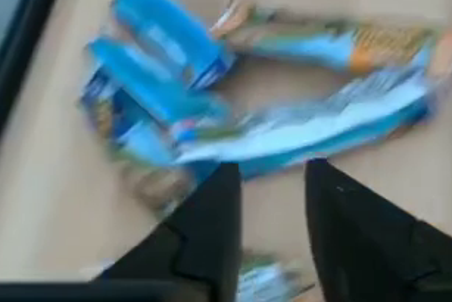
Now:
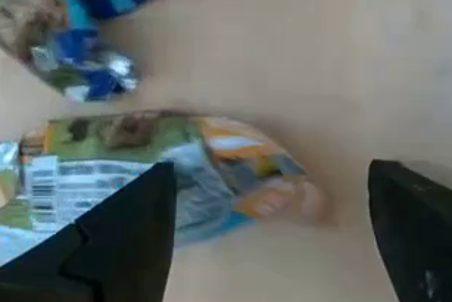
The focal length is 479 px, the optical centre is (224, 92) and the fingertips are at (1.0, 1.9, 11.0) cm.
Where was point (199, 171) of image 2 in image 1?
[273, 280]
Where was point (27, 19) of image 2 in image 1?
[168, 185]
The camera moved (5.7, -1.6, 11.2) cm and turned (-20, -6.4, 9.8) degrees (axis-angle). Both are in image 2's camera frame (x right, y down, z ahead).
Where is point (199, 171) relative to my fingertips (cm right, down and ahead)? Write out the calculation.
Same point in image 1: (273, 280)
Lens distortion: small
Without the rotation = (273, 280) rotated by (20, 6.4, -9.8) degrees = (339, 92)
Disparity in x = 339 − 199 = 140 px
Pixels from centre = 339 − 224 = 115 px
Depth = (focal length × move right − pixels from centre × move ahead) ÷ disparity = (479 × 5.7 − 115 × 11.2) ÷ 140 = (2730.3 − 1288) ÷ 140 = 1442.3 ÷ 140 = 10.3 cm
Right of the camera = (x − centre x) × depth ÷ focal length = (199 − 224) × 10.3 ÷ 479 = -0.5 cm
Down from the camera = (y − centre y) × depth ÷ focal length = (171 − 92) × 10.3 ÷ 479 = 1.7 cm
From the fingertips = (right, down, depth) − fingertips = (-0.5, 1.7, 10.3) − (1.0, 1.9, 11.0) = (-1.5, -0.2, -0.7) cm
Is that point where the fingertips would close? yes
